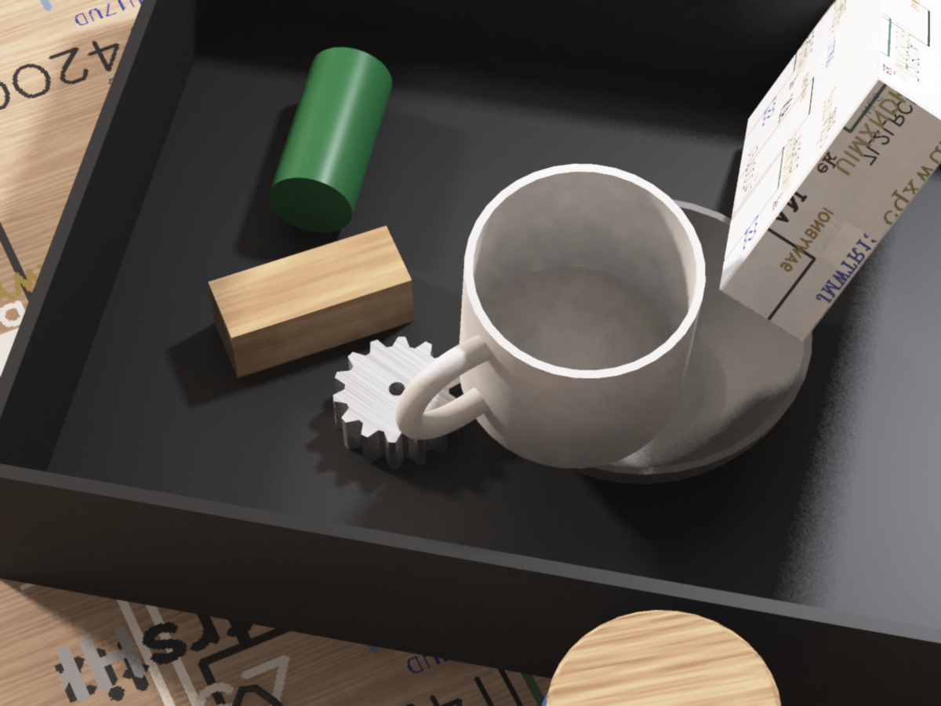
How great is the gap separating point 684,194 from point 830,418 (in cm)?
12.5

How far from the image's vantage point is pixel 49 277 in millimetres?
1118

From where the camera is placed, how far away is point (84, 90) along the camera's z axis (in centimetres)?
127.0

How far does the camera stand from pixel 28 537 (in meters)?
1.10

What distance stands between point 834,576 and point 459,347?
184mm

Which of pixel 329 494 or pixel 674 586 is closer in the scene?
pixel 674 586

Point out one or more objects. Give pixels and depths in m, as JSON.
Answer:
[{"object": "gear", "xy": [379, 398], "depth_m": 1.147}, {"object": "cylinder", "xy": [331, 140], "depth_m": 1.202}]

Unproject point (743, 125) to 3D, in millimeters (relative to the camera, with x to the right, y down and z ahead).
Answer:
(116, -96, 1247)

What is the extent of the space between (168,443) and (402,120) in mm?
187

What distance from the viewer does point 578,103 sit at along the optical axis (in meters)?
1.26

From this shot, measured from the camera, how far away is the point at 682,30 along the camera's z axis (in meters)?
1.24

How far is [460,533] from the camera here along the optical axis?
113.2 centimetres

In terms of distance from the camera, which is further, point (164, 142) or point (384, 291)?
point (164, 142)

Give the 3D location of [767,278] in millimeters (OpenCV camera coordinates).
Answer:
(107, -27, 1062)

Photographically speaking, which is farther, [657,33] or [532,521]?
[657,33]

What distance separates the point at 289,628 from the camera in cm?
111.1

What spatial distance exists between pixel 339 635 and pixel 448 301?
161mm

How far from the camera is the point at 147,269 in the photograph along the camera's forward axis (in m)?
1.21
